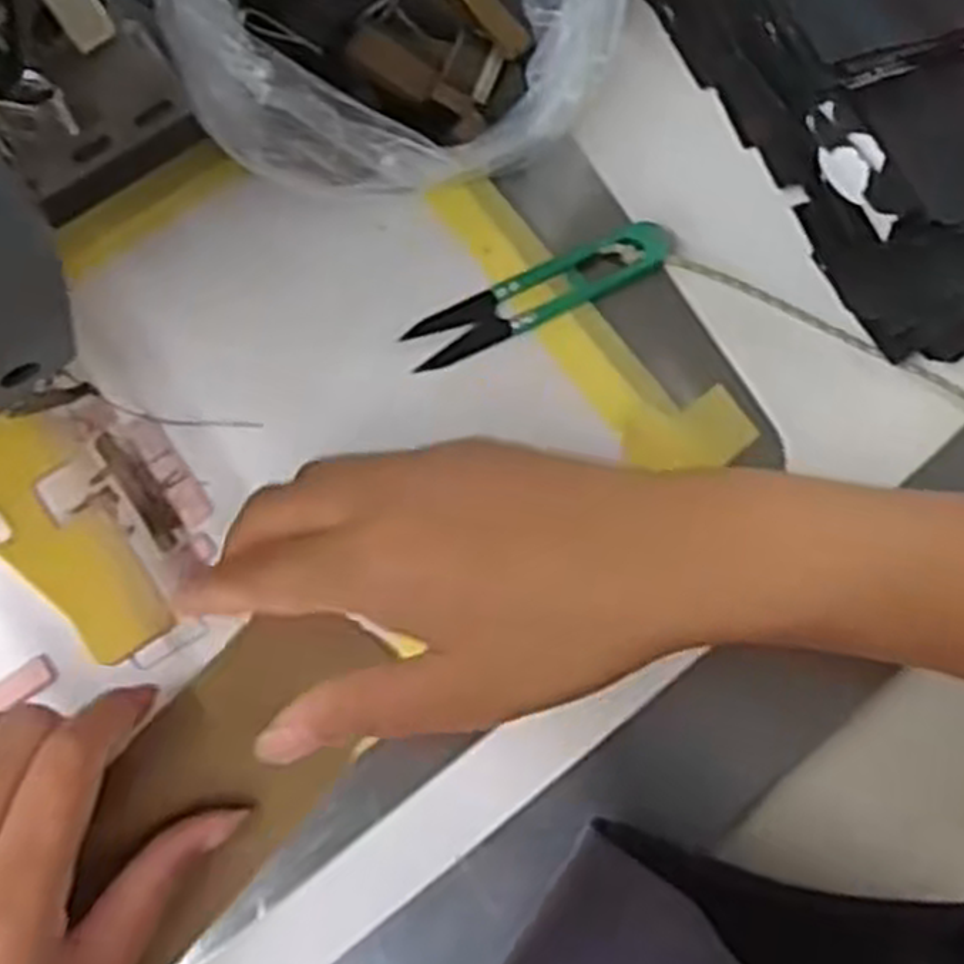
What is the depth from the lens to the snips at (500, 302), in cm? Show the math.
Opposite edges: (403, 343), (663, 227)
True span parallel to the image plane: about 10.7 cm
Span in pixels = sqrt((663 - 403)^2 + (343 - 227)^2) = 285 px
Focal length: about 1090 px
Distance = focal length * true span / span in pixels = 1090 * 10.7 / 285 = 40.9 cm
